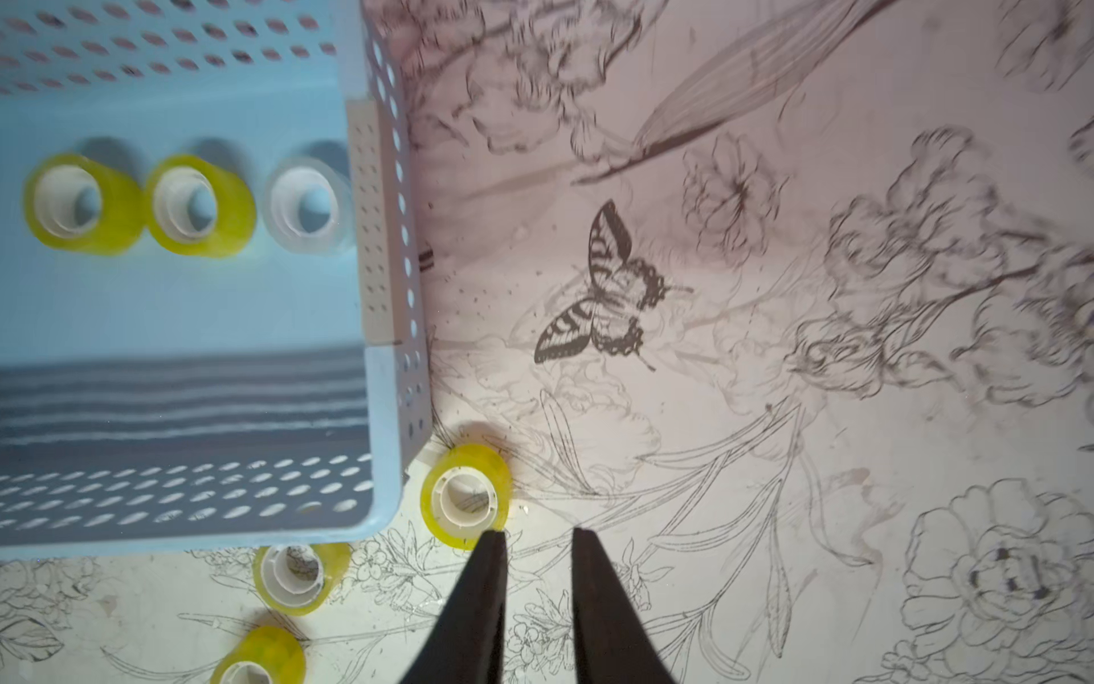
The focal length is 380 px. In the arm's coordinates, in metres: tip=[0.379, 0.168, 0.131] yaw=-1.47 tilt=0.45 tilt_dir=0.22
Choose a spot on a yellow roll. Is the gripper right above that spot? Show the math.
Yellow roll: at (184, 174)
Spot straight below the gripper: (552, 429)
Error right in the picture ≈ -0.196 m
Error up in the picture ≈ 0.127 m
Picture right, in the arm's axes = (cos(yaw), sin(yaw)) = (cos(-1.47), sin(-1.47)) = (0.101, -0.995)
Picture up, in the arm's axes = (-sin(yaw), cos(yaw)) = (0.995, 0.101)
Move = error right × picture right + error up × picture up = -0.196 × (0.101, -0.995) + 0.127 × (0.995, 0.101) = (0.107, 0.208) m
Goal = tip + move = (0.379, 0.168) + (0.107, 0.208) = (0.486, 0.376) m
Length of the move = √(0.107² + 0.208²) = 0.234 m
Lined up (within 0.02 m)? 0.234 ≥ 0.02, so no
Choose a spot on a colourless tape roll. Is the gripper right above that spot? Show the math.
Colourless tape roll: at (302, 176)
Spot straight below the gripper: (552, 429)
Error right in the picture ≈ -0.134 m
Error up in the picture ≈ 0.127 m
Picture right, in the arm's axes = (cos(yaw), sin(yaw)) = (cos(-1.47), sin(-1.47)) = (0.101, -0.995)
Picture up, in the arm's axes = (-sin(yaw), cos(yaw)) = (0.995, 0.101)
Move = error right × picture right + error up × picture up = -0.134 × (0.101, -0.995) + 0.127 × (0.995, 0.101) = (0.113, 0.146) m
Goal = tip + move = (0.379, 0.168) + (0.113, 0.146) = (0.492, 0.314) m
Length of the move = √(0.113² + 0.146²) = 0.185 m
Lined up (within 0.02 m)? 0.185 ≥ 0.02, so no
